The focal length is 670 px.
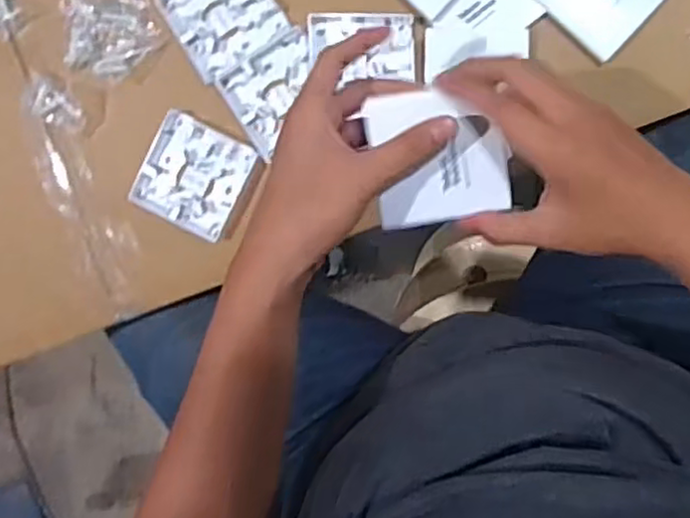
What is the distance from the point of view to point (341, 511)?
15.88 inches

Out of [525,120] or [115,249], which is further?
[115,249]

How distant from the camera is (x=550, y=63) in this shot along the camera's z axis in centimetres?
52.7

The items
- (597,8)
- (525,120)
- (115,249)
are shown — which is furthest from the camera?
(115,249)

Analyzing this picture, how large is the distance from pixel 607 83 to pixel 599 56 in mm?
35

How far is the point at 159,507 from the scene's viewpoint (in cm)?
42.2

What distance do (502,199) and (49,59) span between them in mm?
436

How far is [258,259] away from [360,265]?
0.837 meters

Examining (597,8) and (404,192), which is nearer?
(404,192)

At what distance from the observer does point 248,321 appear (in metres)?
0.395

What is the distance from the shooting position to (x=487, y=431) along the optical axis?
0.382 m

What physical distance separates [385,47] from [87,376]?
1147 mm

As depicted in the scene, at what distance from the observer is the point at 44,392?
146.4 centimetres

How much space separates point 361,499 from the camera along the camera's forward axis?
399 millimetres

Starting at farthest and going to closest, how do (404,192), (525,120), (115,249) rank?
(115,249) > (404,192) > (525,120)

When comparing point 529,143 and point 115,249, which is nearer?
point 529,143

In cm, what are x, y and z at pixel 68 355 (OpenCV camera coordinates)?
(-52.8, 17.4, 144.6)

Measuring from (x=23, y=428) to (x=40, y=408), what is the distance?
49mm

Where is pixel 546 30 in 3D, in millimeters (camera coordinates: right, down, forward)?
(168, -190, 521)

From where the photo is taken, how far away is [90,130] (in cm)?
61.7

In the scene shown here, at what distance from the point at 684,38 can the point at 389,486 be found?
1.393 feet

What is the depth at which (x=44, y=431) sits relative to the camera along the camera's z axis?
1498 millimetres

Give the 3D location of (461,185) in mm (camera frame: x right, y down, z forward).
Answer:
(76, -48, 425)
